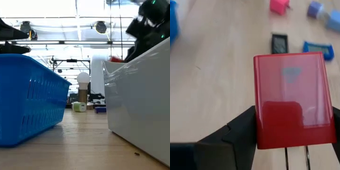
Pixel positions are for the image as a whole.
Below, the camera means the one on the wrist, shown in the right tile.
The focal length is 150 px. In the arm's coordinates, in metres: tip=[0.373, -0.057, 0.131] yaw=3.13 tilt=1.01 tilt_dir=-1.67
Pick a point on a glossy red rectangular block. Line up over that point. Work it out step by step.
Glossy red rectangular block: pixel (293, 96)
Spot straight below the gripper: (292, 111)
Error right in the image ≈ -0.005 m
Error up in the image ≈ -0.004 m
Image right, in the arm's axes = (cos(yaw), sin(yaw)) = (cos(3.13), sin(3.13)) = (-1.000, 0.012)
Image up, in the arm's axes = (-sin(yaw), cos(yaw)) = (-0.012, -1.000)
Move = error right × image right + error up × image up = -0.005 × (-1.000, 0.012) + (-0.004) × (-0.012, -1.000) = (0.005, 0.004) m
Target = tip + move = (0.373, -0.057) + (0.005, 0.004) = (0.378, -0.053) m
Distance to move = √(0.005² + 0.004²) = 0.006 m
Lined up to begin with (within 0.02 m)? 0.006 < 0.02, so yes
